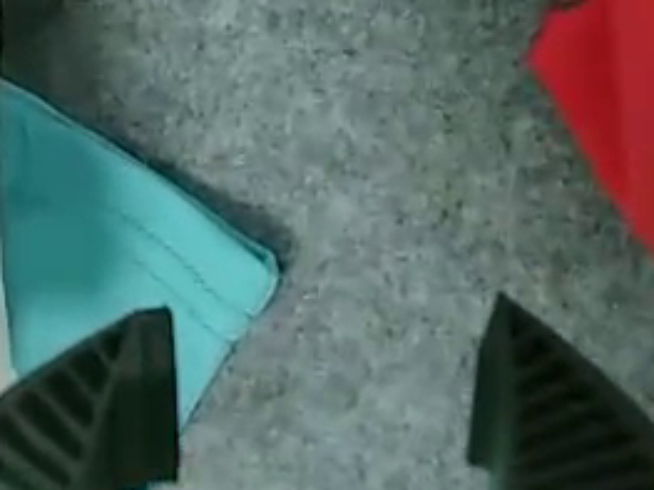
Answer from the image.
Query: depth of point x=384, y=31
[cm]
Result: Its depth is about 20.9 centimetres.
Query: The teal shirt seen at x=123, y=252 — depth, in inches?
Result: I'd estimate 8.2 inches.
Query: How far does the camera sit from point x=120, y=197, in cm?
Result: I'd estimate 20.6 centimetres.
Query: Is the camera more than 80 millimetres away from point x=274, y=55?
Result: yes
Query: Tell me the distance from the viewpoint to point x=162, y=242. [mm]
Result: The depth is 208 millimetres.
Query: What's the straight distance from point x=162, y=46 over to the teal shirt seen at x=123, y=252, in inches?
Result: That's roughly 1.5 inches.
